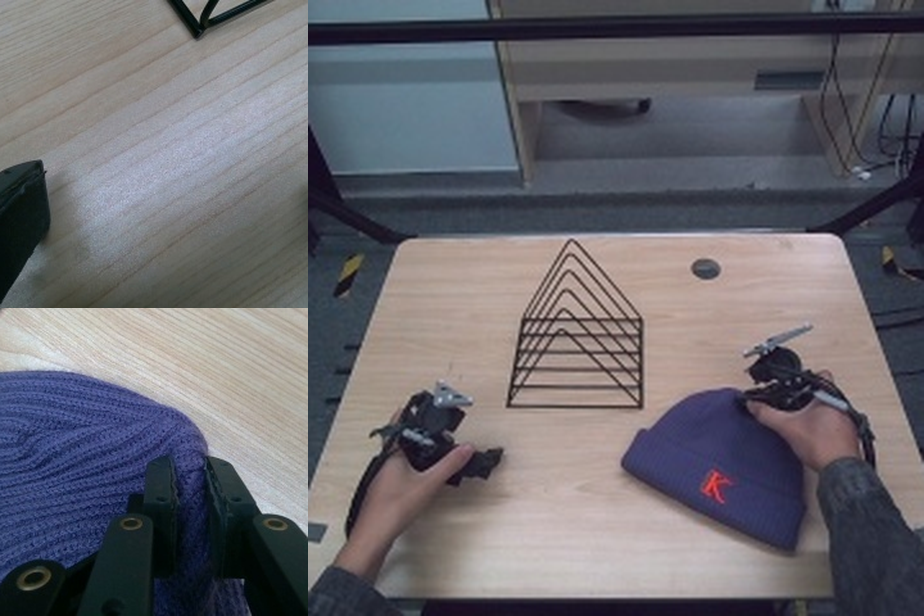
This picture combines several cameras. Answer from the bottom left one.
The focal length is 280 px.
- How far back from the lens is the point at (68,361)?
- approx. 14.0 centimeters
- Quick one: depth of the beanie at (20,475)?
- approx. 10.9 centimeters
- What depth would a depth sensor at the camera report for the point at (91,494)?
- approx. 10.4 centimeters
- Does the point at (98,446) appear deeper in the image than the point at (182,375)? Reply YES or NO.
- NO
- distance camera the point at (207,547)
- approx. 9.3 centimeters
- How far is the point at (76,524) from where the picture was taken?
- approx. 10.0 centimeters
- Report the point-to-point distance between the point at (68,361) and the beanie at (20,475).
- approx. 6.4 centimeters
